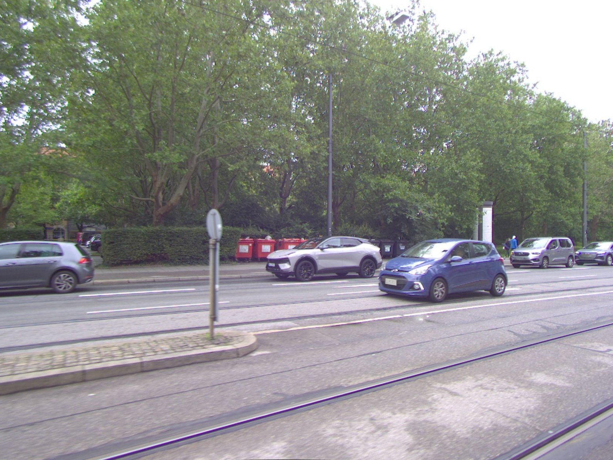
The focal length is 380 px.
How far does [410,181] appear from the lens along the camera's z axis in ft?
100

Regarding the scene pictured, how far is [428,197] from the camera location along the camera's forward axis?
28429mm

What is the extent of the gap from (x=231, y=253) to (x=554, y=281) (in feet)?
47.5

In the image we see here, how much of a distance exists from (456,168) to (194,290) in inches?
953

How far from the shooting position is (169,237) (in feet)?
60.2

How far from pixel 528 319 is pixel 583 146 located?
163 ft

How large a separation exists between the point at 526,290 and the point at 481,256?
6.76 ft

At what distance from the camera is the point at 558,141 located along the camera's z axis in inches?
1443

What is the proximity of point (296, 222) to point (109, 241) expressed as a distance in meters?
12.4

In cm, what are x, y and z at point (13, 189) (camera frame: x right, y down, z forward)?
(-2305, -309, 2847)

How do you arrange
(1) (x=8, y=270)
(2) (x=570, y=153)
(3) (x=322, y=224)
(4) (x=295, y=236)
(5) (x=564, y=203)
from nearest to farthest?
1. (1) (x=8, y=270)
2. (4) (x=295, y=236)
3. (3) (x=322, y=224)
4. (2) (x=570, y=153)
5. (5) (x=564, y=203)

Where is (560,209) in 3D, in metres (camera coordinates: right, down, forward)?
(25.27, -1.97, 39.11)

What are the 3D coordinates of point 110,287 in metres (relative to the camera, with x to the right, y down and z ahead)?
(-5.70, 1.60, 10.66)

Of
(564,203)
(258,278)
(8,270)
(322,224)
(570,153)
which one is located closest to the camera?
(8,270)

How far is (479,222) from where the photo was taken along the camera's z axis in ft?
105

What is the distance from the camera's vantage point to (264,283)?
1222 centimetres

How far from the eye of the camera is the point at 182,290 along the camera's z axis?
400 inches

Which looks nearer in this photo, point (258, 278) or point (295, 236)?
point (258, 278)

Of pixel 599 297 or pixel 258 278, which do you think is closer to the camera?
pixel 599 297

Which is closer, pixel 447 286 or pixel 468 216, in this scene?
pixel 447 286

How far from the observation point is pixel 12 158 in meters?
13.6

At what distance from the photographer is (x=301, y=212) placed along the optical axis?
30.2m

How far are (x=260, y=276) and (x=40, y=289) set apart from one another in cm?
711
